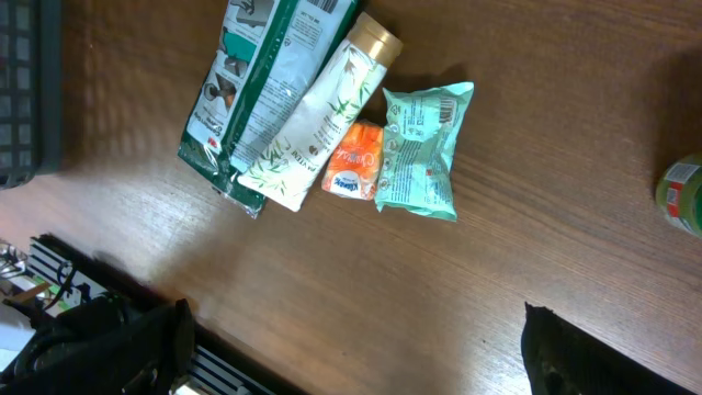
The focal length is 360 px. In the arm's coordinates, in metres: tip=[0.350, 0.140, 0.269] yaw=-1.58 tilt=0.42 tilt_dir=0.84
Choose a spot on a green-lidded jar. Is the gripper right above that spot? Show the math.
Green-lidded jar: pixel (678, 191)
Going straight down, the gripper lands at: (435, 196)
Gap right in the image ~ 0.176 m
Gap up in the image ~ 0.013 m
Image right, in the arm's axes = (cos(yaw), sin(yaw)) = (cos(-1.58), sin(-1.58)) = (-0.009, -1.000)
Image up, in the arm's axes = (-sin(yaw), cos(yaw)) = (1.000, -0.009)
Move = gap right * image right + gap up * image up = 0.176 * (-0.009, -1.000) + 0.013 * (1.000, -0.009) = (0.011, -0.176) m
New position = tip + move = (0.350, 0.140) + (0.011, -0.176) = (0.361, -0.036) m
Length of the move = sqrt(0.011**2 + (-0.176)**2) = 0.176 m
Lined up (within 0.02 m)? 0.176 >= 0.02, so no
